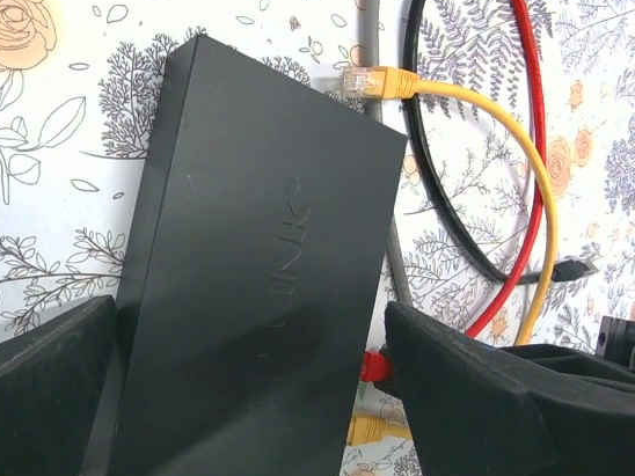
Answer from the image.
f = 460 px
**Of the two objects the matte-black box @ (257, 240) and the yellow plug @ (365, 427), which is at the smaller distance from the gripper's fingertips?**
the matte-black box

**Which direction, right or left, takes the gripper farther from the red plug @ (376, 366)?**
left

**To bring the matte-black box @ (257, 240) over to the red plug @ (376, 366), does the robot need to move it down or up in the image?**
down

